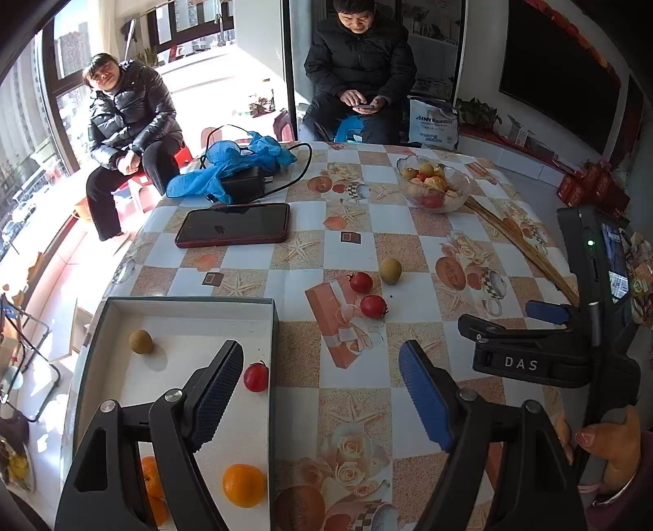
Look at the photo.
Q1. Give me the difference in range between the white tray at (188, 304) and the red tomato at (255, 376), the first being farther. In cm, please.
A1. about 3.6 centimeters

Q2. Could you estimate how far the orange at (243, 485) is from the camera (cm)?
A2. about 12.5 centimeters

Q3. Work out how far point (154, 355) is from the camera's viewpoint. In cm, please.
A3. about 21.1 centimeters

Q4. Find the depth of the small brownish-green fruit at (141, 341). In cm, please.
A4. about 20.1 centimeters

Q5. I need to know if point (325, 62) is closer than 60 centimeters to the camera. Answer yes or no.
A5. no

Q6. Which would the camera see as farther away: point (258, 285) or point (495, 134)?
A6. point (495, 134)

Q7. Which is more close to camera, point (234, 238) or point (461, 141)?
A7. point (234, 238)

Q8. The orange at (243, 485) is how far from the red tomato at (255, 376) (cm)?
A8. about 9.0 centimeters

